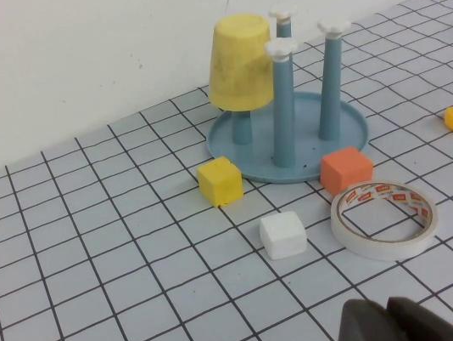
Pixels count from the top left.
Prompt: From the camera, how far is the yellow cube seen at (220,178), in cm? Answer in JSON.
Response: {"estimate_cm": 52.8}

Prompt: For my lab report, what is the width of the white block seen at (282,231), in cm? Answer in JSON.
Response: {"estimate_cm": 4.1}

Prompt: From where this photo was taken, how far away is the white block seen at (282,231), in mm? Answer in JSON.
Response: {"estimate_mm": 466}

